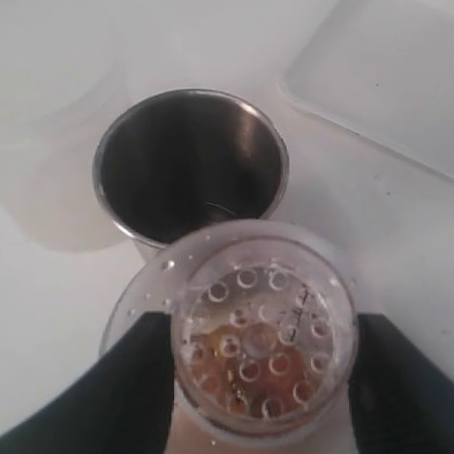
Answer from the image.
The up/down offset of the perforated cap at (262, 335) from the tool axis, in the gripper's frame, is 0.01 m up.
